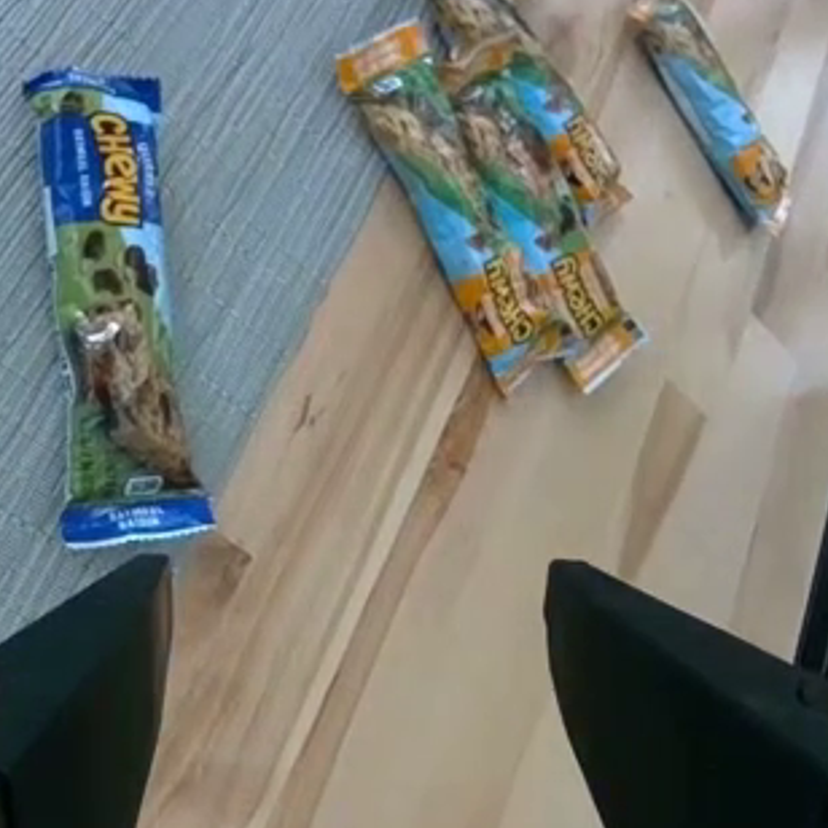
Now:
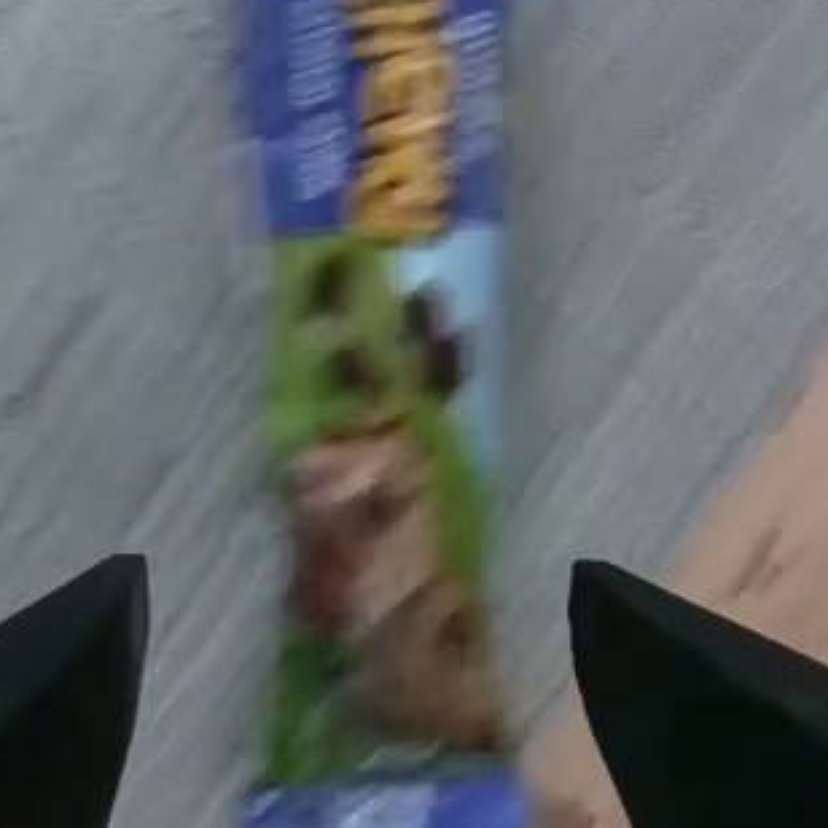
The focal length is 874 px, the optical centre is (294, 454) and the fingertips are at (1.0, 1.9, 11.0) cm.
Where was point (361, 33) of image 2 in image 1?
[100, 143]
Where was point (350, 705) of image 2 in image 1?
[116, 441]
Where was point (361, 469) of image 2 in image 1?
[114, 322]
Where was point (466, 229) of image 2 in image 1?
[149, 225]
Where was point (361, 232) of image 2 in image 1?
[106, 221]
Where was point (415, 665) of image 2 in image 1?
[147, 421]
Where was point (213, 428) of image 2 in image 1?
[31, 329]
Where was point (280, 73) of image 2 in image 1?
[66, 156]
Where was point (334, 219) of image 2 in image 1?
[93, 216]
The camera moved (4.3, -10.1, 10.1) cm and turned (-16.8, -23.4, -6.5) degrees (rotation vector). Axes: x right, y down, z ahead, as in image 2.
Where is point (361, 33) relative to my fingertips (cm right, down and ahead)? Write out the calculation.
Match in image 1: (100, 143)
Lens distortion: small
Corrected for the turn = (100, 143) rotated by (16.8, 23.4, 6.5) degrees = (522, -196)
Disparity in y = -196 − 33 = -229 px
Pixels from centre = -196 − 454 = -650 px
Depth = (focal length × move down − pixels from centre × move ahead) / disparity = (874 × (-10.1) − (-650) × 10.1) / (-229) = (-8827.4 − (-6565)) / (-229) = -2262.4 / (-229) = 9.9 cm
Right of the camera = (x − centre x) × depth / focal length = (361 − 294) × 9.9 / 874 = 0.8 cm
Down from the camera = (y − centre y) × depth / focal length = (33 − 454) × 9.9 / 874 = -4.8 cm
From the fingertips = (right, down, depth) − fingertips = (0.8, -4.8, 9.9) − (1.0, 1.9, 11.0) = (-0.2, -6.7, -1.1) cm
Between the fingers? no
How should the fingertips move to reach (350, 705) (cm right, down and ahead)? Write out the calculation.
Match in image 1: (116, 441)
Lens distortion: small
Corrected for the turn = (116, 441) rotated by (16.8, 23.4, 6.5) degrees = (498, 172)
Disparity in y = 172 − 705 = -533 px
Pixels from centre = 172 − 454 = -282 px
Depth = (focal length × move down − pixels from centre × move ahead) / disparity = (874 × (-10.1) − (-282) × 10.1) / (-533) = (-8827.4 − (-2848.2)) / (-533) = -5979.2 / (-533) = 11.2 cm
Right of the camera = (x − centre x) × depth / focal length = (350 − 294) × 11.2 / 874 = 0.7 cm
Down from the camera = (y − centre y) × depth / focal length = (705 − 454) × 11.2 / 874 = 3.2 cm
From the fingertips = (right, down, depth) − fingertips = (0.7, 3.2, 11.2) − (1.0, 1.9, 11.0) = (-0.3, 1.3, 0.2) cm
Between the fingers? maybe
